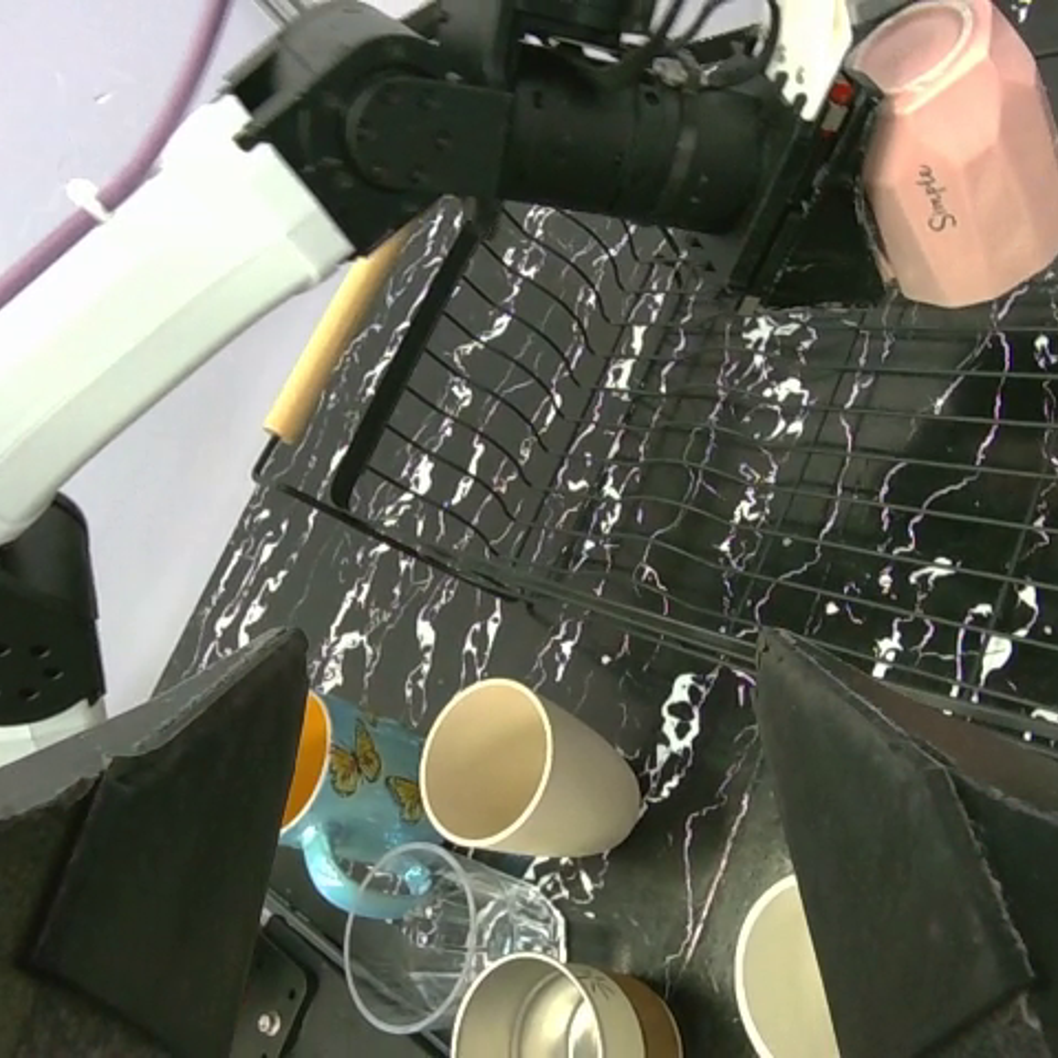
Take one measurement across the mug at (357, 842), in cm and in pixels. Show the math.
Physical span ≈ 10.5 cm
Edge pixels: (344, 910), (383, 720)
Apparent span = sqrt((383 - 344)^2 + (910 - 720)^2) = 194 px
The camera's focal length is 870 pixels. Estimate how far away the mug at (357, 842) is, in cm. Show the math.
Distance = focal length * physical span / apparent span = 870 * 10.5 / 194 = 47.1 cm
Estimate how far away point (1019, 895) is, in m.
0.07
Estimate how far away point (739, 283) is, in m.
0.37
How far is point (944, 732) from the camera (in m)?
0.10
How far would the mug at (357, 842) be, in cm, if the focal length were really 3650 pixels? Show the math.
Distance = focal length * physical span / apparent span = 3650 * 10.5 / 194 = 197.6 cm
